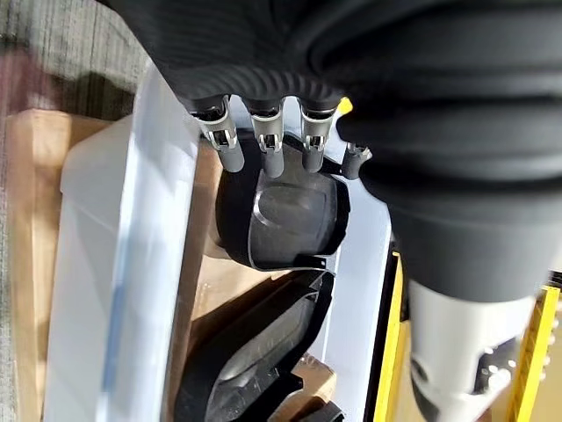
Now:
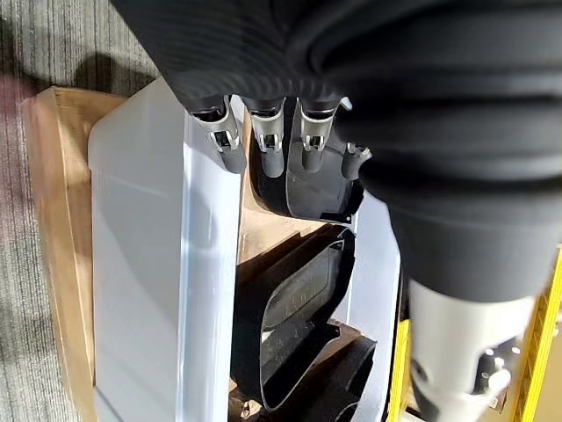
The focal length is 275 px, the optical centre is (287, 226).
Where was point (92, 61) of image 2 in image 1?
[86, 80]
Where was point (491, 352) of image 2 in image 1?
on the gripper
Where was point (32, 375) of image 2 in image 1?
out of view
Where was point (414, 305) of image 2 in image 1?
on the gripper
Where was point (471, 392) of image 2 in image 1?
on the gripper
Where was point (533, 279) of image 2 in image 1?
on the gripper
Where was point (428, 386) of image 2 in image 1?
on the gripper
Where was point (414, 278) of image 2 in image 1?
on the gripper
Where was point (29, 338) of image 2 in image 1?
out of view
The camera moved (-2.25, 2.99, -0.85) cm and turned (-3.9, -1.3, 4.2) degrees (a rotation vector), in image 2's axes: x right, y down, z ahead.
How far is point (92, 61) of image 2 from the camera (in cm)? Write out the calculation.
Match in image 1: (86, 80)
Lens distortion: small
Corrected for the turn = (86, 80) rotated by (3.9, 1.3, -4.2) degrees = (77, 73)
Parallax in x = 77 − 92 = -15 px
Pixels from centre = 77 − 287 = -210 px
Depth = (focal length × move right − pixels from centre × move ahead) / parallax = (275 × (-2.25) − (-210) × (-0.85)) / (-15) = (-618.75 − 178.5) / (-15) = -797.25 / (-15) = 53.1 cm
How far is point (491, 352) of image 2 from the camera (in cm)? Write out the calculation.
Match in image 1: it moves with the camera, so can't triangulate
Depth by eye ≈ 6.4 cm
